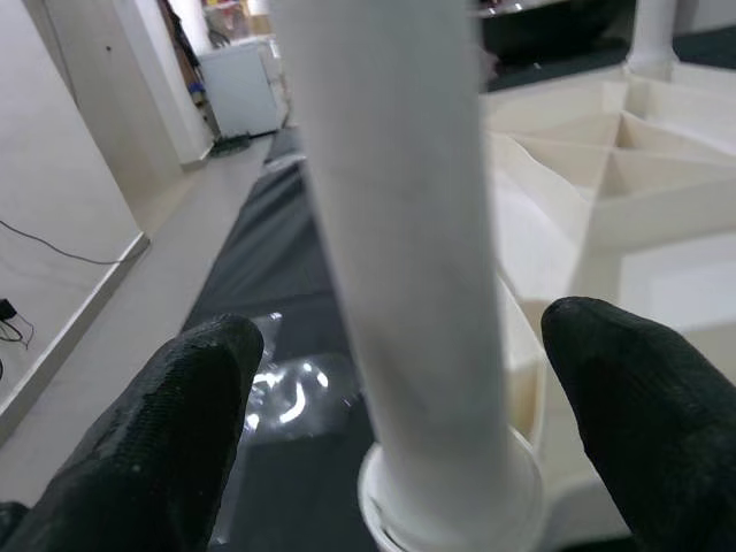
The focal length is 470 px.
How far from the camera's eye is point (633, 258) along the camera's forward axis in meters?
0.308

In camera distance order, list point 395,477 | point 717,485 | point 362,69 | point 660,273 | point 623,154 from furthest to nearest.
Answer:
point 623,154 > point 660,273 > point 395,477 > point 362,69 > point 717,485

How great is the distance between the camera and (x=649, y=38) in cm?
56.8

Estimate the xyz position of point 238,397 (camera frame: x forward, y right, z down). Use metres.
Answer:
(0.083, -0.024, 0.022)

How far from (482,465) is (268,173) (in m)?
0.527

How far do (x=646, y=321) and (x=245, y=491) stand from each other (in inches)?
6.95

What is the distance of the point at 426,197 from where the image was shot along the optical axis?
0.303ft

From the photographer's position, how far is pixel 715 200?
0.315 m

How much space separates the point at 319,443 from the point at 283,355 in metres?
0.073

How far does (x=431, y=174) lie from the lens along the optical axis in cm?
9.1

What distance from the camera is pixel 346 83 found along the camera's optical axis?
84 mm

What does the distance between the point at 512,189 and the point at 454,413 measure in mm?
329

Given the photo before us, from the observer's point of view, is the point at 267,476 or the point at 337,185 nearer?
the point at 337,185

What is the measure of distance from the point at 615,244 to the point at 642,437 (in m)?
0.283

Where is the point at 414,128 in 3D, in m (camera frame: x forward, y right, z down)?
(0.087, 0.008, -0.027)

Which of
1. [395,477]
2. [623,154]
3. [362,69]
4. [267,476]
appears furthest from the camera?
[623,154]

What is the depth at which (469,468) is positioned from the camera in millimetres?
119

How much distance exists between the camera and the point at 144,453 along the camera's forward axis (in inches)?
2.38

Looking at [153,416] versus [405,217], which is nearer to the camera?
[153,416]

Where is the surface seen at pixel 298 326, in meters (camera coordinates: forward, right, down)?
(0.298, -0.047, 0.033)

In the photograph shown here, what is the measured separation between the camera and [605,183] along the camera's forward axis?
1.176ft

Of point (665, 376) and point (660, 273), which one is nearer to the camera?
point (665, 376)
